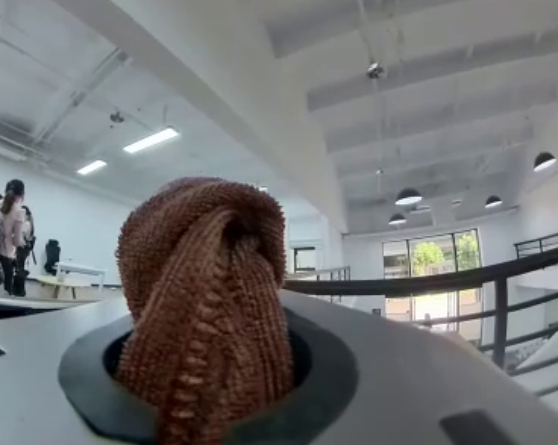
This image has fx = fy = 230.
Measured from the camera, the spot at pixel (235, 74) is 1.56 m away.
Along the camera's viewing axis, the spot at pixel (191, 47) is 1.07 m out.
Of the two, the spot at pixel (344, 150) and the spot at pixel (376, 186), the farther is the spot at pixel (376, 186).
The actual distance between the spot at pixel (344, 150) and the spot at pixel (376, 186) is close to 2.48 m.
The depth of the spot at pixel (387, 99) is 3.53 m.
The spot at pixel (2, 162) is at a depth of 2.90 m.
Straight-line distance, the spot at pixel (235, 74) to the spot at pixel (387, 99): 3.08 m.
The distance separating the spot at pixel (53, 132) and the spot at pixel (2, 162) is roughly 1.99 m.
